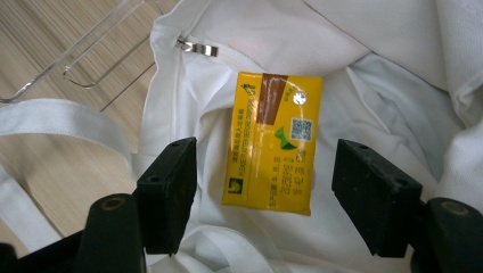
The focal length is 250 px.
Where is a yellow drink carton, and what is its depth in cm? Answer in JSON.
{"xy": [273, 141], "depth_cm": 11.1}
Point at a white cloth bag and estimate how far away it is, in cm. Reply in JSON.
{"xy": [399, 85], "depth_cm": 19.4}
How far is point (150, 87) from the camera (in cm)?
19.3
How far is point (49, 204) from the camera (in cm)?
22.3
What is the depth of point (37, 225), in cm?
21.6
